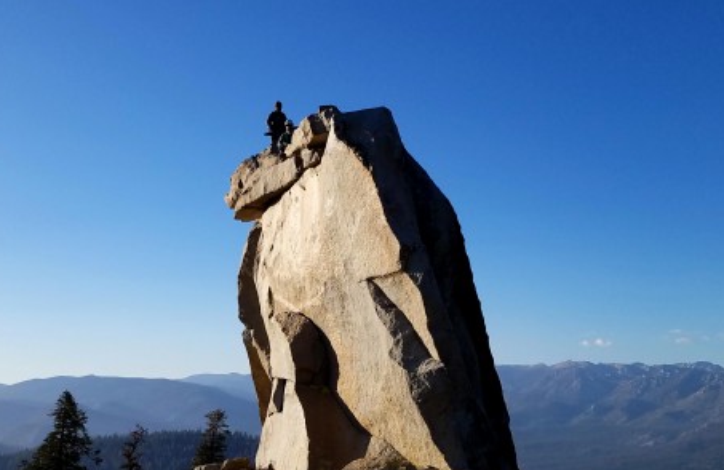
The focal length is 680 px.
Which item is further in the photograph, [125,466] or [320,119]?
[125,466]

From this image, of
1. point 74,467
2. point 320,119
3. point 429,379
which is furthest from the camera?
point 74,467

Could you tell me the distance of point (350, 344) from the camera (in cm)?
1836

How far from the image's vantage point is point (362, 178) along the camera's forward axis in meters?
17.8

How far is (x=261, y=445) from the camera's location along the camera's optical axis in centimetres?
2217

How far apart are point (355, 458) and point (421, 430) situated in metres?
2.48

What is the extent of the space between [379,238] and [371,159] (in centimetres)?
221

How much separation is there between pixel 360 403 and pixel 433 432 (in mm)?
2815

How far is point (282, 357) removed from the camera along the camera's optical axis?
21.1 m

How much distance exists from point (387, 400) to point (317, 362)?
3.33 m

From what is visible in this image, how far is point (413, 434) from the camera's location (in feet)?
52.3

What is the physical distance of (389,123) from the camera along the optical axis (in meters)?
19.0

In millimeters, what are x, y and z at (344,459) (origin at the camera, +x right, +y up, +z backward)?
(-451, -5795, -17625)

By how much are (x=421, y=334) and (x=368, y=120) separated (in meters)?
6.24

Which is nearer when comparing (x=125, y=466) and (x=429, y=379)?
(x=429, y=379)

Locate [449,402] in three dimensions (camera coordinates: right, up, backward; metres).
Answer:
(2.03, -3.85, -15.70)

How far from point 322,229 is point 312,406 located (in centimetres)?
494

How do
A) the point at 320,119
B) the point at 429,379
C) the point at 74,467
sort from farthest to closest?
the point at 74,467 → the point at 320,119 → the point at 429,379

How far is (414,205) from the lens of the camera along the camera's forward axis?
19.0 metres

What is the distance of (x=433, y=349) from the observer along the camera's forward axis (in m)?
16.1

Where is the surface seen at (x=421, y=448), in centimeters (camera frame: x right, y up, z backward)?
(137, -492, -1574)

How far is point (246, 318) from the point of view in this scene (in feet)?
85.7

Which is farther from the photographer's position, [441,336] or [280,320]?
[280,320]
